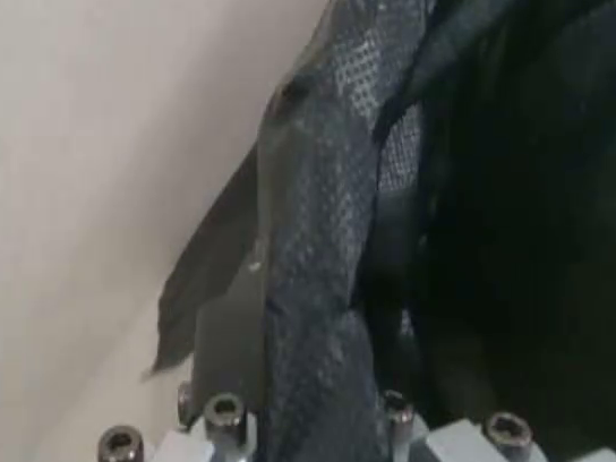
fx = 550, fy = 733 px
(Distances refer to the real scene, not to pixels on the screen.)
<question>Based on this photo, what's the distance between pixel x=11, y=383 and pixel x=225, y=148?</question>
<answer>Roughly 21.3 centimetres.</answer>
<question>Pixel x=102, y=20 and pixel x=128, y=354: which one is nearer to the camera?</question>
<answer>Pretty sure it's pixel x=102, y=20.</answer>
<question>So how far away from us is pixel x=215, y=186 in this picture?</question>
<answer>Estimated at 38.0 centimetres.</answer>
